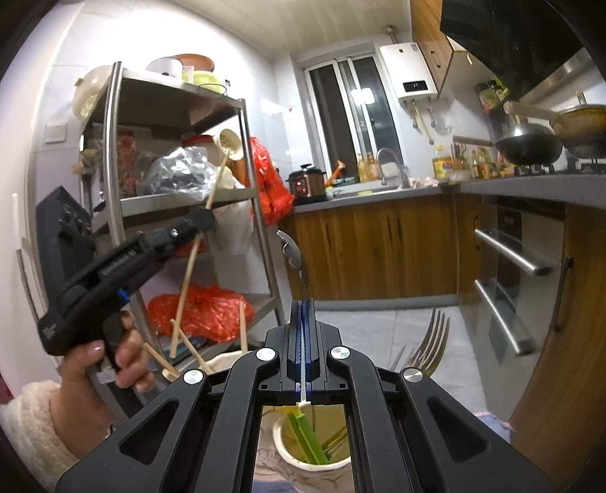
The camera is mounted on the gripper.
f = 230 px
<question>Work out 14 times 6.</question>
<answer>14 times 6 is 84.</answer>
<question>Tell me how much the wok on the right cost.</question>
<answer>Can't tell from the photo.</answer>
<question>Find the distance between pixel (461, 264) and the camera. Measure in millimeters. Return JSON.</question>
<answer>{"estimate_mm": 1145}</answer>
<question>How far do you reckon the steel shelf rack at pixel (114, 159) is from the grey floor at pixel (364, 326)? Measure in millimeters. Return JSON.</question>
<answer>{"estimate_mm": 1464}</answer>
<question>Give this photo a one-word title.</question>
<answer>Kitchen</answer>
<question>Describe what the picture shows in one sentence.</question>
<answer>A black gripper reaches over a container of utensils in a room with wooden cabinets, a metal shelf rack and a window, while a hand holds another black device on the left.</answer>
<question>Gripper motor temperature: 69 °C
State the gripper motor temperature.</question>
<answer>69 °C</answer>
